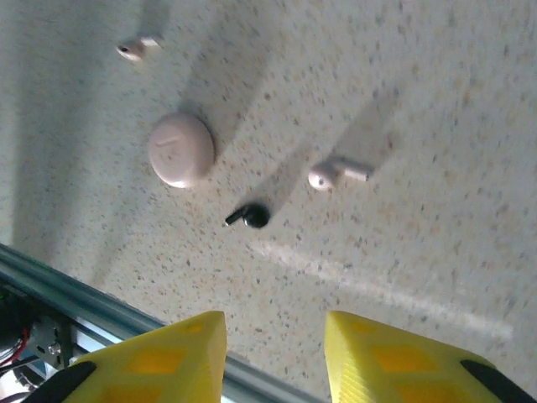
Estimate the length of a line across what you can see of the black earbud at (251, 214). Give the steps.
Real size ≈ 2.5 cm
Opposite edges: (232, 212), (269, 216)
Apparent size = √((269 − 232)² + (216 − 212)²) = 37 px
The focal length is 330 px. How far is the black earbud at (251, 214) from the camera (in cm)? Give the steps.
Distance from the camera = focal length × real size ÷ apparent size = 330 × 2.5 ÷ 37 = 22.3 cm
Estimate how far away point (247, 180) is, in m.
0.21
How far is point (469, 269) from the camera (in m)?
0.16
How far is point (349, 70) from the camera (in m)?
0.17
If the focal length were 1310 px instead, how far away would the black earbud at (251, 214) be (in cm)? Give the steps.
Distance from the camera = focal length × real size ÷ apparent size = 1310 × 2.5 ÷ 37 = 88.5 cm
